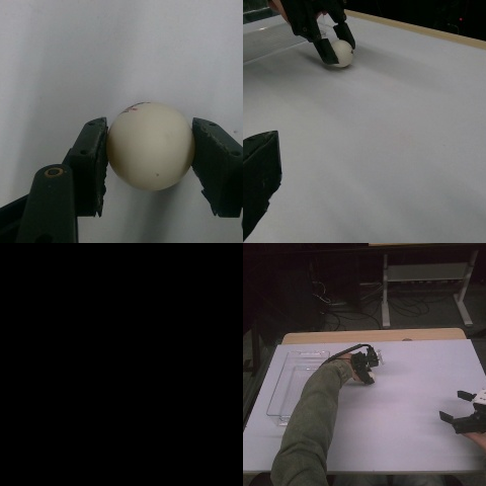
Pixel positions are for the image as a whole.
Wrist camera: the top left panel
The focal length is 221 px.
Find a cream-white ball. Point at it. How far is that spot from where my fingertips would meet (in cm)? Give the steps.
Where the fingertips would meet: at (149, 136), depth: about 11.4 cm
Cream-white ball: at (150, 152), depth: about 7.8 cm
Forward = object depth - fingertip depth = 7.8 - 11.4 = -3.6 cm
Right of the fingertips: about -0.3 cm
Down from the fingertips: about 0.3 cm
Distance = sqrt(forward^2 + right^2 + down^2) = sqrt((-3.6)^2 + (-0.3)^2 + 0.3^2) = 3.6 cm
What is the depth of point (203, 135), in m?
0.086
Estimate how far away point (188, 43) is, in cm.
12.5
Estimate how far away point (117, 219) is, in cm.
13.4
